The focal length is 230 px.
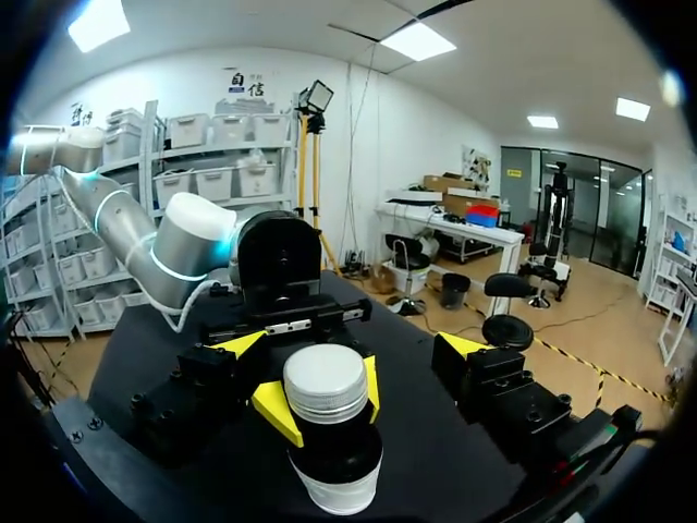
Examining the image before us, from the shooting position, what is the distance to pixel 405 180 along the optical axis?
9.488ft

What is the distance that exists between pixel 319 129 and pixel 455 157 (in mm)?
2685

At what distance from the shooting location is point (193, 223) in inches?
9.00

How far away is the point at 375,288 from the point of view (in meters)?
2.266

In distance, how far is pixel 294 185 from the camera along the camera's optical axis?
5.557ft

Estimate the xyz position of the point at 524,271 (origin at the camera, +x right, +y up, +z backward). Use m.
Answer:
(2.061, -0.174, -2.215)

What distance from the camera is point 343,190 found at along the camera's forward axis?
2.462 m

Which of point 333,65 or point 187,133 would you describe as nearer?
point 187,133

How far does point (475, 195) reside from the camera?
259.2 centimetres

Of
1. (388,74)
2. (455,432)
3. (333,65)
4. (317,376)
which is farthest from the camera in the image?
(388,74)

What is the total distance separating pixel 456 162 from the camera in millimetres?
3413

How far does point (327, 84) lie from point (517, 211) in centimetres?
486.9

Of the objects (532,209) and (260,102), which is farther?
(532,209)

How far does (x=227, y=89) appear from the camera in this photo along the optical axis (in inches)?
59.49

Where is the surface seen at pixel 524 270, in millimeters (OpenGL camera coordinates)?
(2061, -160, -2215)

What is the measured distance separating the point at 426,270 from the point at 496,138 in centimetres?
430.9

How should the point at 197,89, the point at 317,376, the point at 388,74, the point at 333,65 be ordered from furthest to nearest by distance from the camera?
1. the point at 388,74
2. the point at 333,65
3. the point at 197,89
4. the point at 317,376

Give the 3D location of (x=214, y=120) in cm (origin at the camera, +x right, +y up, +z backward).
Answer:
(-102.8, 100.8, -123.6)

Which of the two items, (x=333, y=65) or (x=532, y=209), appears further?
(x=532, y=209)

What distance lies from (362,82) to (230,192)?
2.051 metres

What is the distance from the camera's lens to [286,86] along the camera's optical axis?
1.799 metres

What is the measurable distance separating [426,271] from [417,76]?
2537 millimetres

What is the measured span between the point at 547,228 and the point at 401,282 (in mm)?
2004
